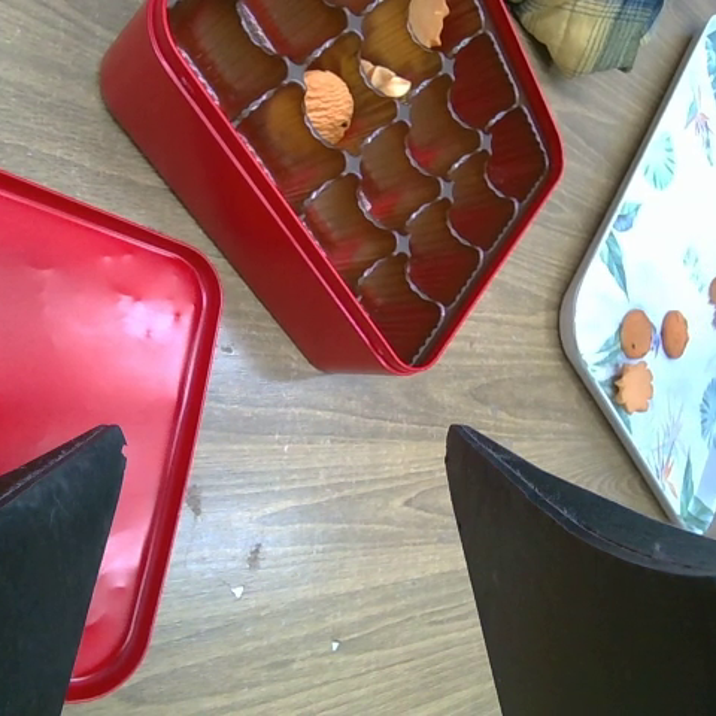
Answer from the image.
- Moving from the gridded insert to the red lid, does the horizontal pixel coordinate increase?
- No.
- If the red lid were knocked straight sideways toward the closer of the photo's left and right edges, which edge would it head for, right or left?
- Left.
